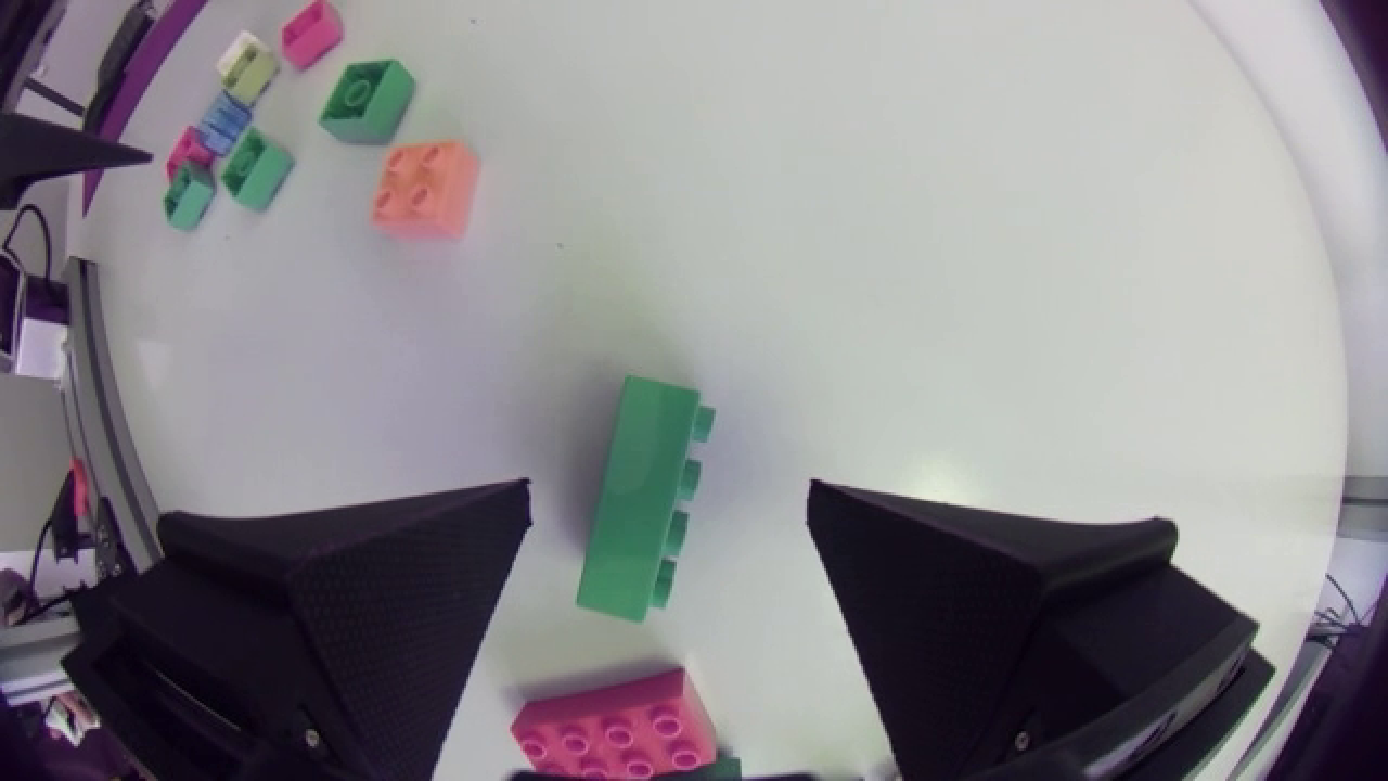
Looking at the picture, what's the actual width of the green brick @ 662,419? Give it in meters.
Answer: It's about 0.019 meters across.
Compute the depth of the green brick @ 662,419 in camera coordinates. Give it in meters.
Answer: It's 0.120 meters away.
